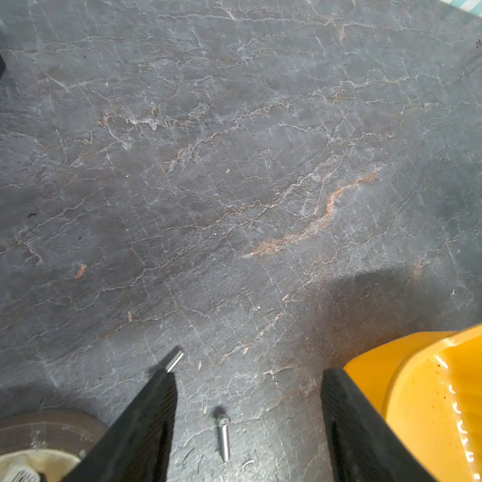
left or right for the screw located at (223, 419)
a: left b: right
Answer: a
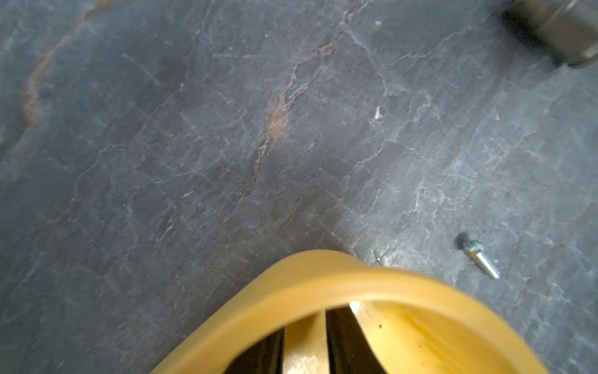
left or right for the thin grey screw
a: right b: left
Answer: a
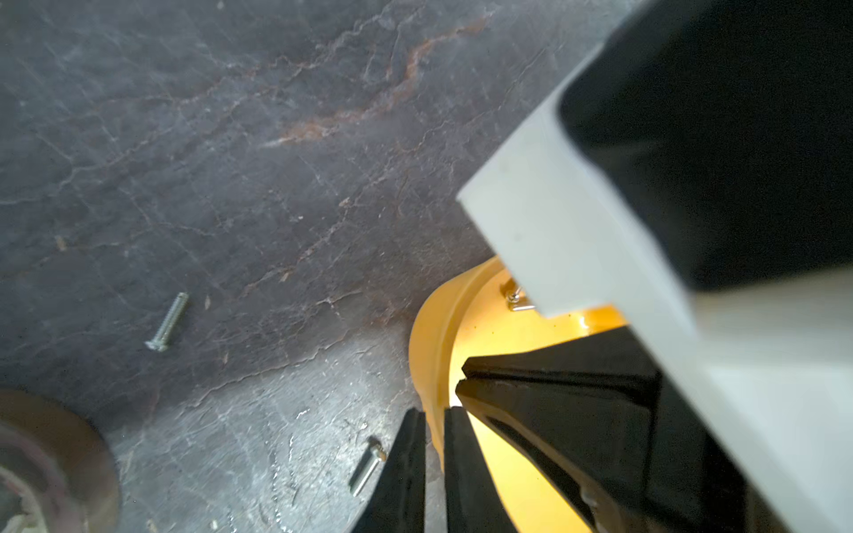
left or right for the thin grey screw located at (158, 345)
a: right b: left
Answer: b
